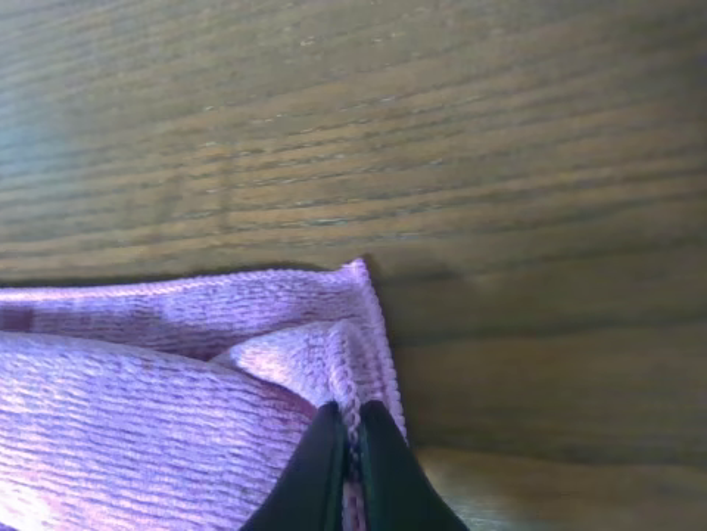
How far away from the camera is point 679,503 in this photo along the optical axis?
4.09 inches

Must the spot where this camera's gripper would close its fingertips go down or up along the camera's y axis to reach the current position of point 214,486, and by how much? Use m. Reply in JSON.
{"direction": "down", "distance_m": 0.025}

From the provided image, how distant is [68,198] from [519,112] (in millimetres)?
157

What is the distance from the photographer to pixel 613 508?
0.107 meters

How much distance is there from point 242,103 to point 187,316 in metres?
0.072

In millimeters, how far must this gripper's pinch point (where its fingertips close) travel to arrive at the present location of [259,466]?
41

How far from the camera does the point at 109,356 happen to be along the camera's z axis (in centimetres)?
14.3

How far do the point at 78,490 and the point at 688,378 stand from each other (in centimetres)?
16.2

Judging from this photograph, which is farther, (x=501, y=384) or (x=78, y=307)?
(x=78, y=307)

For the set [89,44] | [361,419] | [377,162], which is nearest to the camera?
[361,419]

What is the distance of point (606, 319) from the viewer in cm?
11.5

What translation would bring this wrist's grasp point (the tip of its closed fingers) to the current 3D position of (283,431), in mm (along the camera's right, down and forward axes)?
(-16, 9, 29)

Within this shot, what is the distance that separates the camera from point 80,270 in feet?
0.540

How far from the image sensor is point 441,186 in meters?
0.133

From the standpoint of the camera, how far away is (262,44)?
162 millimetres

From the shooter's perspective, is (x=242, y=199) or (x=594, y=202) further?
(x=242, y=199)

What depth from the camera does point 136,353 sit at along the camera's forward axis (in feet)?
0.466

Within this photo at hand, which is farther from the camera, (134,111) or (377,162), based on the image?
(134,111)

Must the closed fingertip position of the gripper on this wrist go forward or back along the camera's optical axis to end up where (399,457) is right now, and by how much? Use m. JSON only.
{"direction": "back", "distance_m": 0.026}

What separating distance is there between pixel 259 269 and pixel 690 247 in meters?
0.112

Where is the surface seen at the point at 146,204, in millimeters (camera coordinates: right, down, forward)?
(-71, -21, 162)

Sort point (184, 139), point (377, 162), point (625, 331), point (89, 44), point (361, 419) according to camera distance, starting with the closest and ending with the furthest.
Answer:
point (361, 419)
point (625, 331)
point (377, 162)
point (184, 139)
point (89, 44)

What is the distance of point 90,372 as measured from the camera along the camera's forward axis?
0.142 meters

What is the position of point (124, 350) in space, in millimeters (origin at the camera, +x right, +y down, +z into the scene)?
(-70, 26, 143)

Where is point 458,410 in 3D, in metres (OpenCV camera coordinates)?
(0.026, 0.036, 0.120)

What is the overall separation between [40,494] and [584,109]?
0.620ft

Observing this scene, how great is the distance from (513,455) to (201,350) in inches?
3.57
